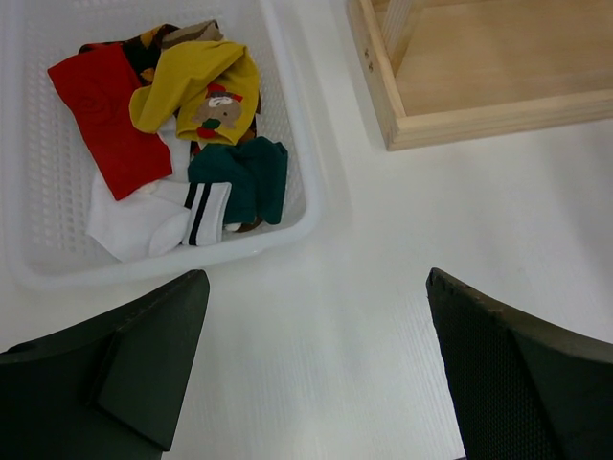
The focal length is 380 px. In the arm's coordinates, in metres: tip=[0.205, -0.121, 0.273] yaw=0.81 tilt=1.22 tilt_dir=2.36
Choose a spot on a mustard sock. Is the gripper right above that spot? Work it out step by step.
Mustard sock: at (207, 80)
Spot straight below the gripper: (298, 332)
Offset right in the image ≈ -0.102 m
Offset up in the image ≈ 0.247 m
Image right, in the arm's axes = (cos(yaw), sin(yaw)) = (cos(0.81), sin(0.81)) = (0.689, 0.724)
Image up, in the arm's axes = (-sin(yaw), cos(yaw)) = (-0.724, 0.689)
Move = offset right × image right + offset up × image up = -0.102 × (0.689, 0.724) + 0.247 × (-0.724, 0.689) = (-0.249, 0.096) m
Target = tip + move = (0.205, -0.121) + (-0.249, 0.096) = (-0.044, -0.025) m
Distance to move = √((-0.249)² + 0.096²) = 0.267 m
Lined up (within 0.02 m)? 0.267 ≥ 0.02, so no
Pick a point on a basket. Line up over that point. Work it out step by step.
Basket: at (48, 163)
Spot straight below the gripper: (298, 332)
Offset right in the image ≈ -0.245 m
Offset up in the image ≈ 0.148 m
Image right, in the arm's axes = (cos(yaw), sin(yaw)) = (cos(0.81), sin(0.81)) = (0.689, 0.724)
Image up, in the arm's axes = (-sin(yaw), cos(yaw)) = (-0.724, 0.689)
Move = offset right × image right + offset up × image up = -0.245 × (0.689, 0.724) + 0.148 × (-0.724, 0.689) = (-0.276, -0.075) m
Target = tip + move = (0.205, -0.121) + (-0.276, -0.075) = (-0.071, -0.196) m
Distance to move = √((-0.276)² + (-0.075)²) = 0.286 m
Lined up before the move (within 0.02 m)? 0.286 ≥ 0.02, so no
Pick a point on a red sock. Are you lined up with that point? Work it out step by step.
Red sock: at (97, 81)
Spot straight below the gripper: (298, 332)
Offset right in the image ≈ -0.217 m
Offset up in the image ≈ 0.244 m
Image right, in the arm's axes = (cos(yaw), sin(yaw)) = (cos(0.81), sin(0.81)) = (0.689, 0.724)
Image up, in the arm's axes = (-sin(yaw), cos(yaw)) = (-0.724, 0.689)
Move = offset right × image right + offset up × image up = -0.217 × (0.689, 0.724) + 0.244 × (-0.724, 0.689) = (-0.326, 0.011) m
Target = tip + move = (0.205, -0.121) + (-0.326, 0.011) = (-0.121, -0.110) m
Distance to move = √((-0.326)² + 0.011²) = 0.326 m
Lined up (within 0.02 m)? 0.326 ≥ 0.02, so no
